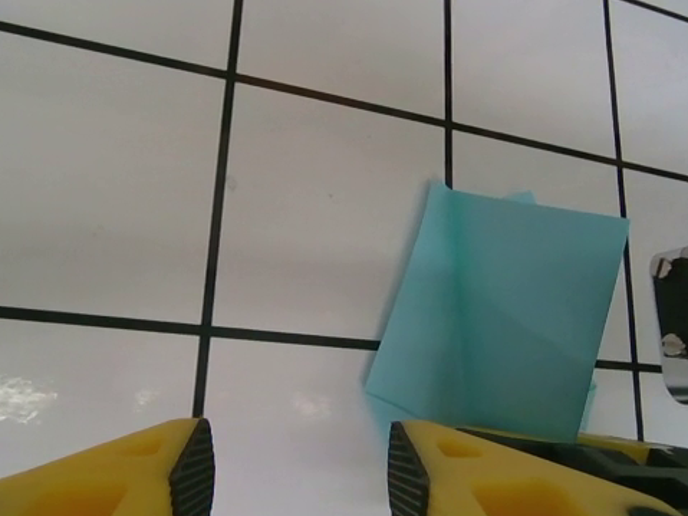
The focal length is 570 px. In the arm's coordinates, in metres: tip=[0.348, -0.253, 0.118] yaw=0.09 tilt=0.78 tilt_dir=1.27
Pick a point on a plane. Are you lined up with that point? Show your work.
Plane: pixel (500, 301)
Spot straight below the gripper: (186, 411)
Gap right in the image ≈ 0.122 m
Gap up in the image ≈ 0.042 m
Image right, in the arm's axes = (cos(yaw), sin(yaw)) = (cos(0.09), sin(0.09)) = (0.996, 0.090)
Image up, in the arm's axes = (-sin(yaw), cos(yaw)) = (-0.090, 0.996)
Move = gap right · image right + gap up · image up = 0.122 · (0.996, 0.090) + 0.042 · (-0.090, 0.996) = (0.118, 0.053) m
Goal = tip + move = (0.348, -0.253) + (0.118, 0.053) = (0.466, -0.200) m
Length of the move = √(0.118² + 0.053²) = 0.129 m
Lined up (within 0.02 m)? 0.129 ≥ 0.02, so no
